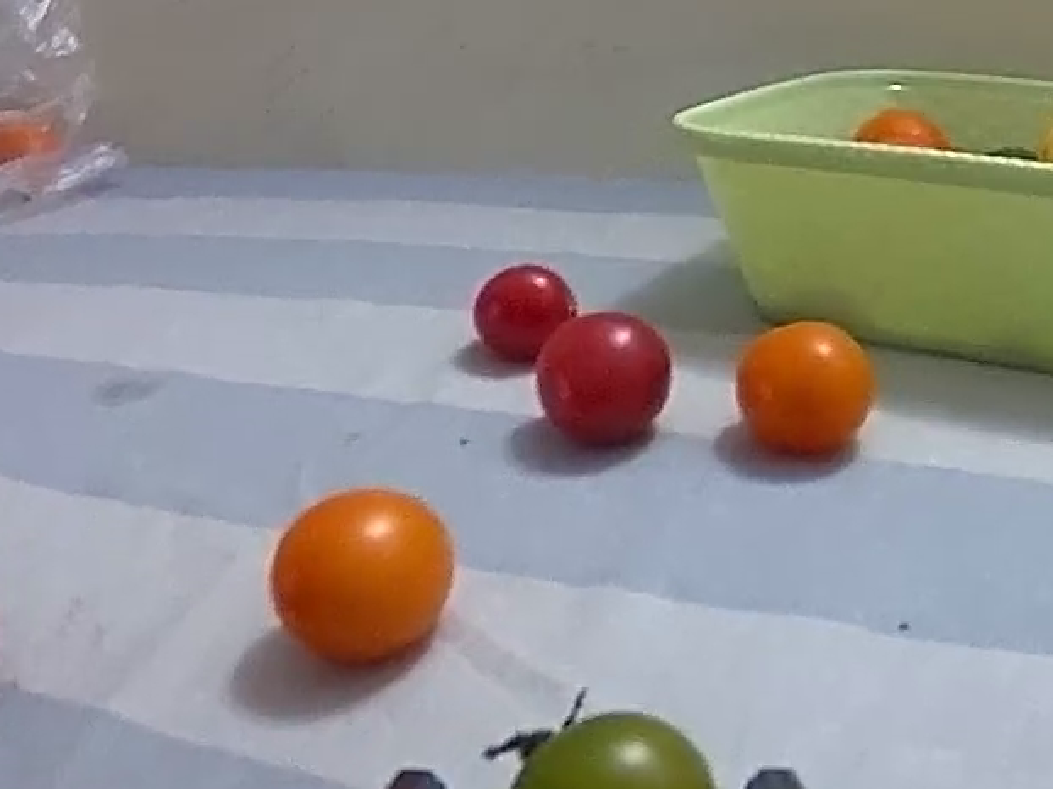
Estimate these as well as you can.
- how wide the red tomato at [601, 383] is?
- 1.2 inches
- What's the z-distance of the green basket from the camera?
- 11.5 inches
- Hey, how wide's the orange tomato at [366, 566]?
- 1.2 inches
